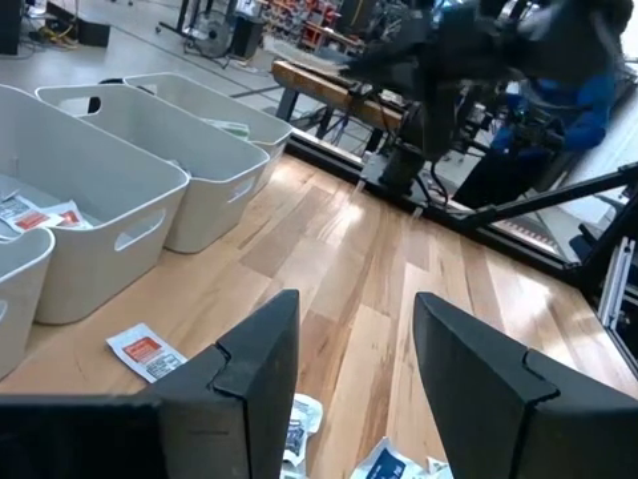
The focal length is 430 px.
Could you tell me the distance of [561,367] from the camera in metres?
0.067

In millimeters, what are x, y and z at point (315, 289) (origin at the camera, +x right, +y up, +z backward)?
(-3, -50, -432)

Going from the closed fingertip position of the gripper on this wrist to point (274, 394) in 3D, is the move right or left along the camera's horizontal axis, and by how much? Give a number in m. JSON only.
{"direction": "left", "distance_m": 0.018}

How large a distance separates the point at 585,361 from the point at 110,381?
52.0 centimetres

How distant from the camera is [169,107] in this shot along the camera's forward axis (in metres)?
0.490

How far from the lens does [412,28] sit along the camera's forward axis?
0.399 metres

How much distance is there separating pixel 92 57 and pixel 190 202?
12.172 ft

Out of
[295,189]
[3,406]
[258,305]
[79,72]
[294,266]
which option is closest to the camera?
[3,406]

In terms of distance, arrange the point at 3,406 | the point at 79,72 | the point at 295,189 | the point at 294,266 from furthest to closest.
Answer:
the point at 79,72
the point at 295,189
the point at 294,266
the point at 3,406

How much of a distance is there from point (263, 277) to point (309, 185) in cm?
29.6

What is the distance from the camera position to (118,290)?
1.048ft

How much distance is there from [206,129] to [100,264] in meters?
0.256

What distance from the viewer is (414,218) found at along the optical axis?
0.730 m

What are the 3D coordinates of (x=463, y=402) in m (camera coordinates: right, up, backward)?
(0.026, -0.029, -0.077)

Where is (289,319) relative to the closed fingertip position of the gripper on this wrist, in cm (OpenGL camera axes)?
(-1.7, 0.3, 2.1)

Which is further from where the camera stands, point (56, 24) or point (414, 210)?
point (56, 24)

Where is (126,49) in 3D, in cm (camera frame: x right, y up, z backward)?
(-175.6, 173.1, -392.3)

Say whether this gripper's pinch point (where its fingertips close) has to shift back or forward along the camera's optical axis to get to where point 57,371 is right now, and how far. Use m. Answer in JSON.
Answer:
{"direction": "forward", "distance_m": 0.139}

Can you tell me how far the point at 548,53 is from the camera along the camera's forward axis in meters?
0.342

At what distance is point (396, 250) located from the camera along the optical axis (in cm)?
59.1

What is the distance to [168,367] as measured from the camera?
280 millimetres

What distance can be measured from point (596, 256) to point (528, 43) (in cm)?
52.0

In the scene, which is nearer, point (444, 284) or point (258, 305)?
point (258, 305)

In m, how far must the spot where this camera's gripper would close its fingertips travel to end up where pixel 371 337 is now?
0.299

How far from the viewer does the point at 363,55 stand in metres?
0.431

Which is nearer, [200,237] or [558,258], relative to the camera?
[200,237]

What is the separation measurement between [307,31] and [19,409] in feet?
12.570
